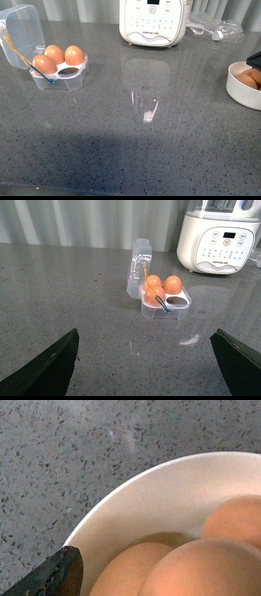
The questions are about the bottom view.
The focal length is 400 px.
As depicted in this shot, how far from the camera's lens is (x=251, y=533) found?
0.417ft

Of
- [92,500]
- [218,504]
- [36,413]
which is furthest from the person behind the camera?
[36,413]

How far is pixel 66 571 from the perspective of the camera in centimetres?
9.9

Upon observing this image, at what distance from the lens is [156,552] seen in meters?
0.14

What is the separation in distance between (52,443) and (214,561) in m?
0.15

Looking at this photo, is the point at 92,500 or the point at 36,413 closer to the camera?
the point at 92,500

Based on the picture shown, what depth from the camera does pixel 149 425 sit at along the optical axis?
0.683ft

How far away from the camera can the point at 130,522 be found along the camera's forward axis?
5.61 inches

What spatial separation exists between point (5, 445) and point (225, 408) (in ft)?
0.39

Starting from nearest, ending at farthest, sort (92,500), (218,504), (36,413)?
(218,504) < (92,500) < (36,413)

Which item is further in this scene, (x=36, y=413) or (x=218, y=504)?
(x=36, y=413)

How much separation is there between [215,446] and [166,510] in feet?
0.20

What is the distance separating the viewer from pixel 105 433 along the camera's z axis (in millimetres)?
213

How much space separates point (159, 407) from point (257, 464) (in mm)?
94

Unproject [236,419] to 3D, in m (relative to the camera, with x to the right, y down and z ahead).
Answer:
(0.054, -0.040, 0.196)

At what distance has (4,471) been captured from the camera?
21.8 cm

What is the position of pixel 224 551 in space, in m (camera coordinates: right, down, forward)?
(0.021, 0.012, 0.087)

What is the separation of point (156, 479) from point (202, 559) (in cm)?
5.7

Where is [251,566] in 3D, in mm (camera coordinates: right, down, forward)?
(26, 15, 86)

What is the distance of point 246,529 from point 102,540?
48 mm

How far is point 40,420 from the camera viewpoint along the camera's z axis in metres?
0.23

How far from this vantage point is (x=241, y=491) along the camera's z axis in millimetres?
137
